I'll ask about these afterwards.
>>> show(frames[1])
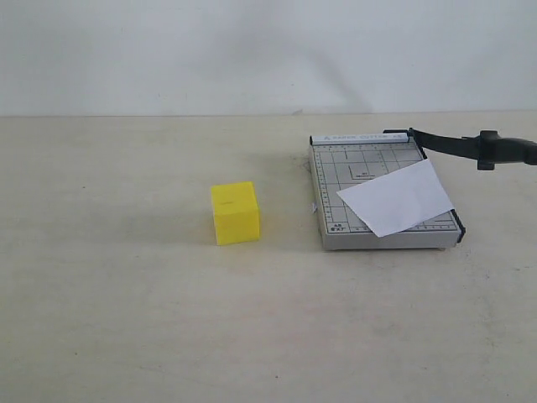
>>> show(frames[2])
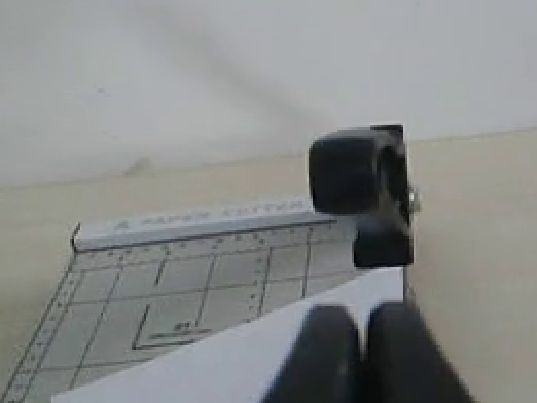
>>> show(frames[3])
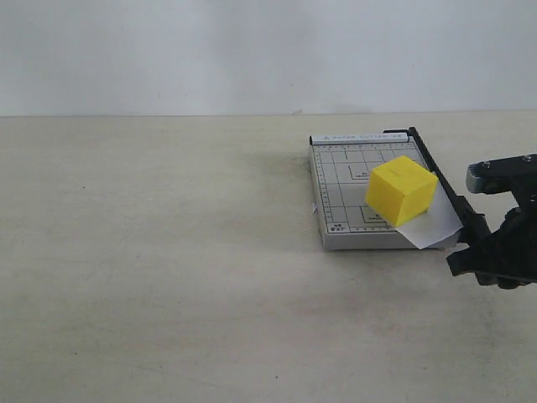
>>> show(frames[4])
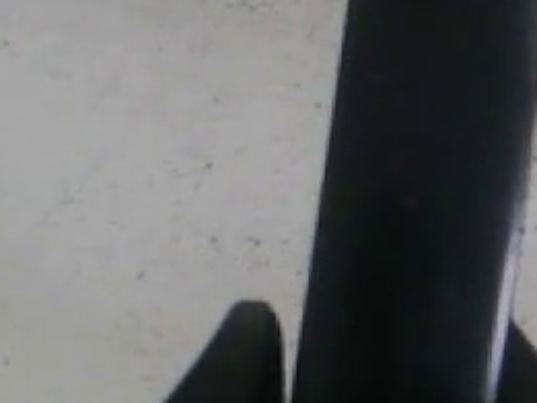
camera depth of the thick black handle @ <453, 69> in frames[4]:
8.5 cm.
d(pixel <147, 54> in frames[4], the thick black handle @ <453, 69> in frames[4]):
8.5 cm.
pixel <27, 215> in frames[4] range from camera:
16.5 cm.
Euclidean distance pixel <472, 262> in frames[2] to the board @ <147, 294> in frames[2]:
17.6 cm.
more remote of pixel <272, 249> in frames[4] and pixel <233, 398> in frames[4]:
Pixel <272, 249> in frames[4].
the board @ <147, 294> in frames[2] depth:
53.4 cm.
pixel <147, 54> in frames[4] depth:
16.1 cm.
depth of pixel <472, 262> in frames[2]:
55.9 cm.
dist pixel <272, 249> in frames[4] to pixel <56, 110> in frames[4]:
4.1 cm.
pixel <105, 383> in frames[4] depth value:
16.7 cm.
